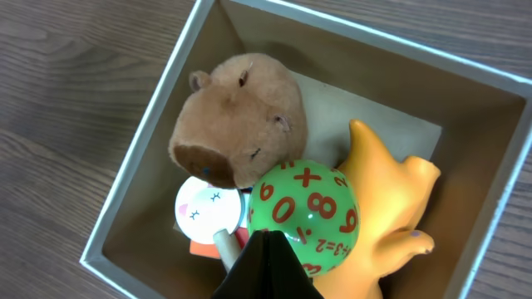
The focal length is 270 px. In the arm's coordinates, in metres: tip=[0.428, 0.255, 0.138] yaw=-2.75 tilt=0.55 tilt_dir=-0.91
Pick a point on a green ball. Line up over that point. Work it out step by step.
Green ball: at (303, 204)
Going straight down, the gripper lands at: (275, 228)
Offset right in the picture ≈ 0.014 m
Offset up in the picture ≈ 0.012 m
Picture right, in the arm's axes = (cos(yaw), sin(yaw)) = (cos(-2.75), sin(-2.75)) = (-0.924, -0.382)
Picture up, in the arm's axes = (-sin(yaw), cos(yaw)) = (0.382, -0.924)
Move = offset right × picture right + offset up × picture up = 0.014 × (-0.924, -0.382) + 0.012 × (0.382, -0.924) = (-0.008, -0.016) m
Goal = tip + move = (0.428, 0.255) + (-0.008, -0.016) = (0.420, 0.239) m
Distance to move = √((-0.008)² + (-0.016)²) = 0.018 m
Lined up before moving (within 0.02 m)? 0.018 < 0.02, so yes
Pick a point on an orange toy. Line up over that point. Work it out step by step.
Orange toy: at (392, 185)
Going straight down, the gripper lands at: (275, 228)
Offset right in the picture ≈ 0.068 m
Offset up in the picture ≈ 0.020 m
Picture right, in the arm's axes = (cos(yaw), sin(yaw)) = (cos(-2.75), sin(-2.75)) = (-0.924, -0.382)
Picture up, in the arm's axes = (-sin(yaw), cos(yaw)) = (0.382, -0.924)
Move = offset right × picture right + offset up × picture up = 0.068 × (-0.924, -0.382) + 0.020 × (0.382, -0.924) = (-0.055, -0.044) m
Goal = tip + move = (0.428, 0.255) + (-0.055, -0.044) = (0.373, 0.211) m
Distance to move = √((-0.055)² + (-0.044)²) = 0.070 m
Lined up before moving (within 0.02 m)? 0.070 ≥ 0.02, so no
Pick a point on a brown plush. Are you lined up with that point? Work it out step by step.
Brown plush: at (238, 134)
Going straight down, the gripper lands at: (275, 228)
Offset right in the picture ≈ -0.020 m
Offset up in the picture ≈ 0.047 m
Picture right, in the arm's axes = (cos(yaw), sin(yaw)) = (cos(-2.75), sin(-2.75)) = (-0.924, -0.382)
Picture up, in the arm's axes = (-sin(yaw), cos(yaw)) = (0.382, -0.924)
Move = offset right × picture right + offset up × picture up = -0.020 × (-0.924, -0.382) + 0.047 × (0.382, -0.924) = (0.036, -0.036) m
Goal = tip + move = (0.428, 0.255) + (0.036, -0.036) = (0.464, 0.219) m
Distance to move = √(0.036² + (-0.036)²) = 0.051 m
Lined up (within 0.02 m)? 0.051 ≥ 0.02, so no
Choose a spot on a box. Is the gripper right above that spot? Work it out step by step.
Box: at (444, 106)
Going straight down, the gripper lands at: (275, 228)
Offset right in the picture ≈ 0.108 m
Offset up in the picture ≈ 0.072 m
Picture right, in the arm's axes = (cos(yaw), sin(yaw)) = (cos(-2.75), sin(-2.75)) = (-0.924, -0.382)
Picture up, in the arm's axes = (-sin(yaw), cos(yaw)) = (0.382, -0.924)
Move = offset right × picture right + offset up × picture up = 0.108 × (-0.924, -0.382) + 0.072 × (0.382, -0.924) = (-0.072, -0.108) m
Goal = tip + move = (0.428, 0.255) + (-0.072, -0.108) = (0.356, 0.147) m
Distance to move = √((-0.072)² + (-0.108)²) = 0.130 m
Lined up (within 0.02 m)? 0.130 ≥ 0.02, so no
